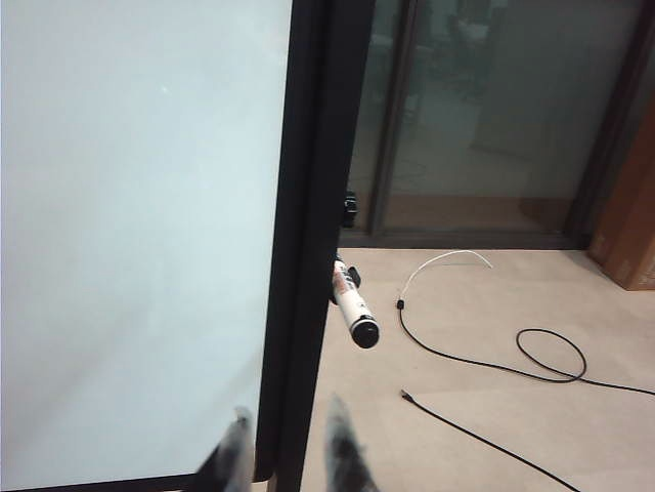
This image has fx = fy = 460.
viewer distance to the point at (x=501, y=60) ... 188.1 cm
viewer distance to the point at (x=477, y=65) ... 187.1 cm
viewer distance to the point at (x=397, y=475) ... 111.6 cm
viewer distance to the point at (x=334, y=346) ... 150.5 cm
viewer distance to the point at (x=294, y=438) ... 33.8 cm
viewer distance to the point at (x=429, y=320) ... 170.7 cm
